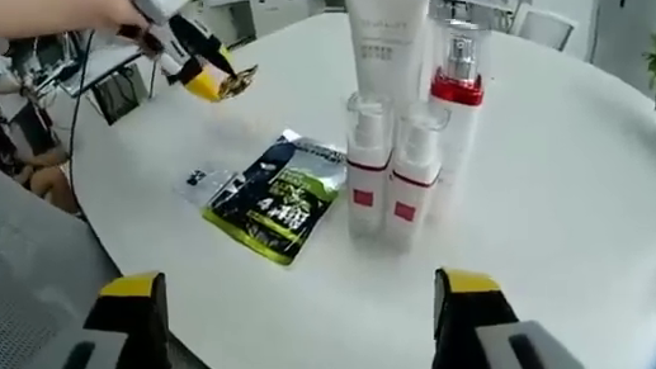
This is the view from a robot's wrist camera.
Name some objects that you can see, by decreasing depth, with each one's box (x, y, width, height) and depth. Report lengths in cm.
- red and white pump bottle: [346, 93, 46, 143]; 16.4 cm
- red and white pump bottle: [386, 103, 56, 147]; 15.0 cm
- red and white pump bottle: [429, 22, 56, 183]; 14.8 cm

